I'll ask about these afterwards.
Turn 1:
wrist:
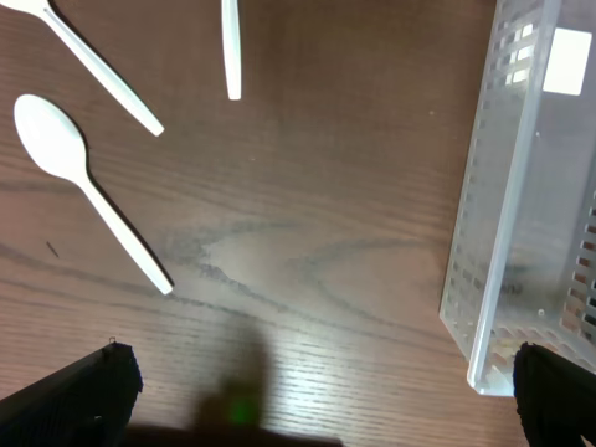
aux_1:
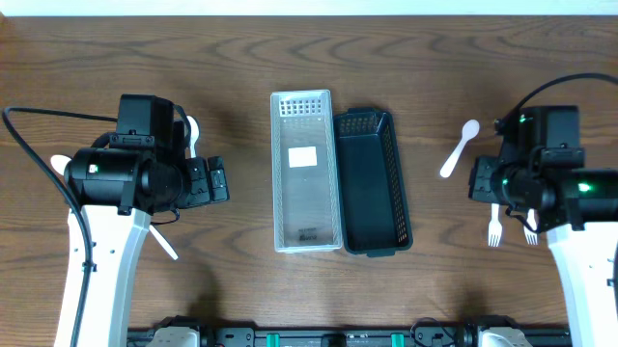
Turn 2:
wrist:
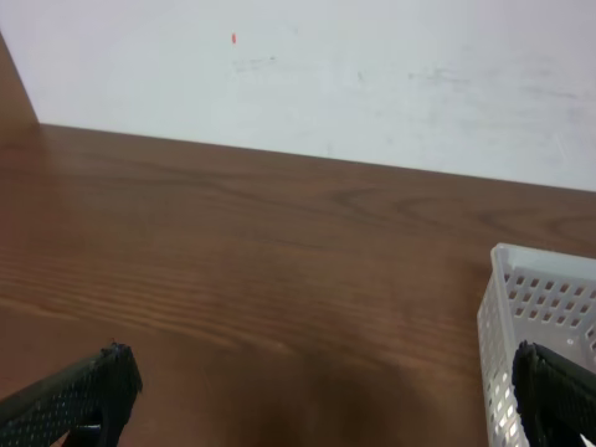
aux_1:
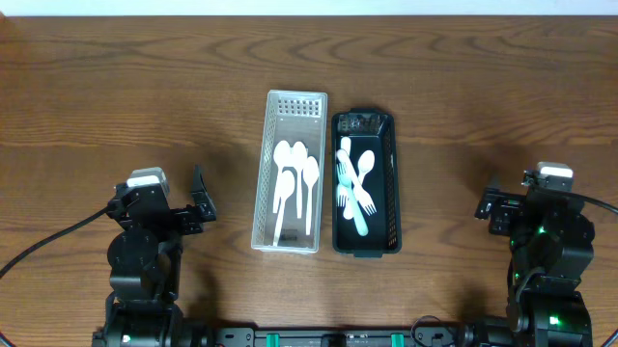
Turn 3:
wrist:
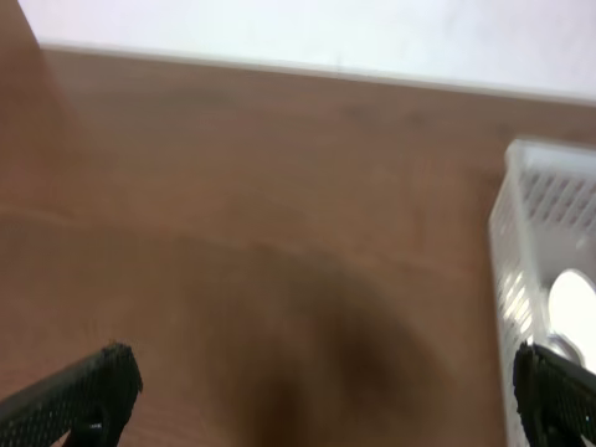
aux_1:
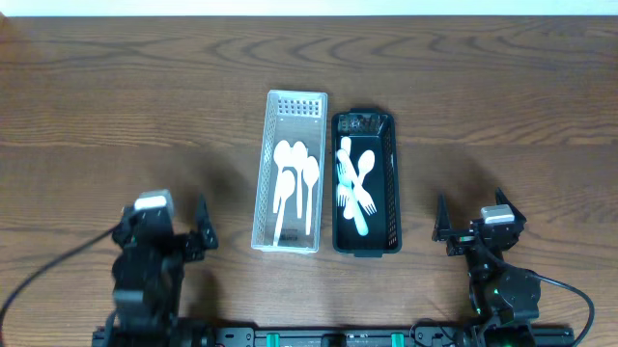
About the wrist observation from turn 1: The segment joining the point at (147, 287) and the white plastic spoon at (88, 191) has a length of 8.2 centimetres.
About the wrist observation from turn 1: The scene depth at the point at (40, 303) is 31.4 centimetres.
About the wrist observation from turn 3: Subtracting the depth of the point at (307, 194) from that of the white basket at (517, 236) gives -11.9 centimetres.
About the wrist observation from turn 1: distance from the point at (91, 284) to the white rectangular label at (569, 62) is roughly 39.9 centimetres
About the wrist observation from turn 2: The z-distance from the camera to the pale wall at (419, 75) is 52.6 centimetres.
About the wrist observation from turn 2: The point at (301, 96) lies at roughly 57.8 centimetres from the camera.
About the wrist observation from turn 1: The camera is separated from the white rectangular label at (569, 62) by 29.1 centimetres.
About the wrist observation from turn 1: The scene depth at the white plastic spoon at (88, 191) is 29.7 centimetres.
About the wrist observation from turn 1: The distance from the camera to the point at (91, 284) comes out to 31.3 centimetres.
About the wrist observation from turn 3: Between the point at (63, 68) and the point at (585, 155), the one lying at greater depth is the point at (63, 68).
